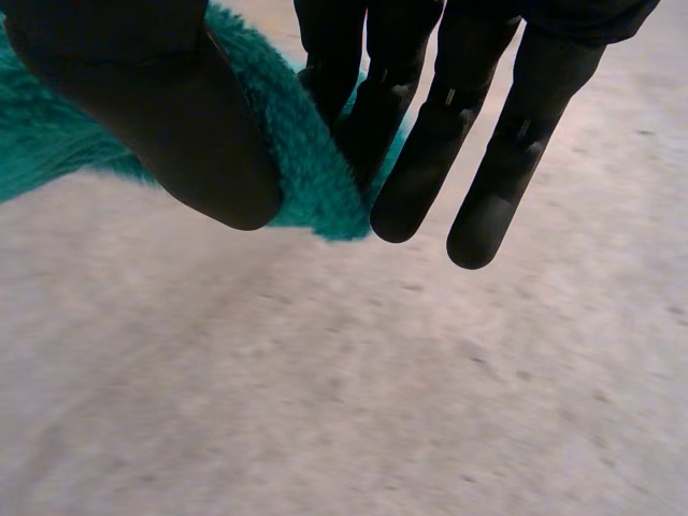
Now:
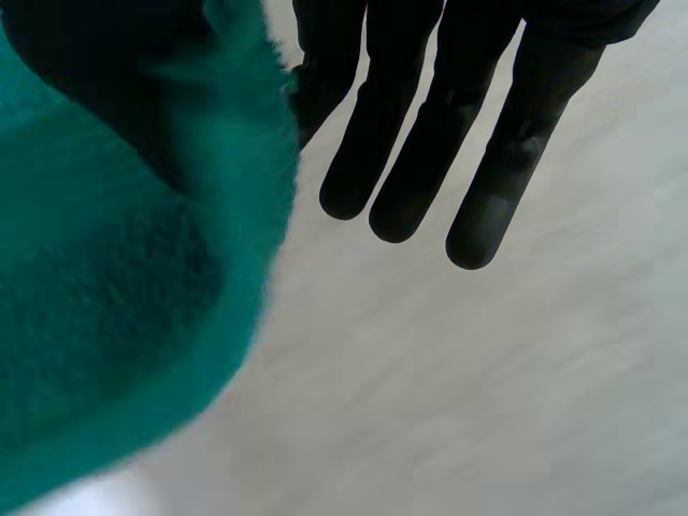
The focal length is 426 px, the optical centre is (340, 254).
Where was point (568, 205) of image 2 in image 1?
[517, 354]
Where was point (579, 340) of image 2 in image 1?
[564, 485]
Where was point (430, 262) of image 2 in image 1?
[408, 435]
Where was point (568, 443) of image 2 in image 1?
out of view
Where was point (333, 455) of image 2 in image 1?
out of view
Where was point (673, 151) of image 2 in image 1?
[586, 290]
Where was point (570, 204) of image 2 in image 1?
[518, 353]
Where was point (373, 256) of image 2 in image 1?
[352, 440]
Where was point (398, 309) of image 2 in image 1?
[387, 491]
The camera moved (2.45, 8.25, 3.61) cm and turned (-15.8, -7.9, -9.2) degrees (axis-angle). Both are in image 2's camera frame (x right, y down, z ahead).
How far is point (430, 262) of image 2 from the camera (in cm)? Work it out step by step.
Same point in image 1: (408, 435)
Lens distortion: small
With the camera's turn undone = (408, 435) rotated by (15.8, 7.9, 9.2) degrees = (443, 324)
Parallax in y = 324 - 262 = 62 px
Pixels from centre = 324 - 254 = 70 px
Depth = (focal length * move down - pixels from centre * move ahead) / parallax = (426 * 8.25 - 70 * 3.61) / 62 = (3514.5 - 252.7) / 62 = 3261.8 / 62 = 52.6 cm
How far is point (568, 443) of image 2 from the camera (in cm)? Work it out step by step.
Same point in image 1: out of view, so can't triangulate
Depth ≈ 49.8 cm
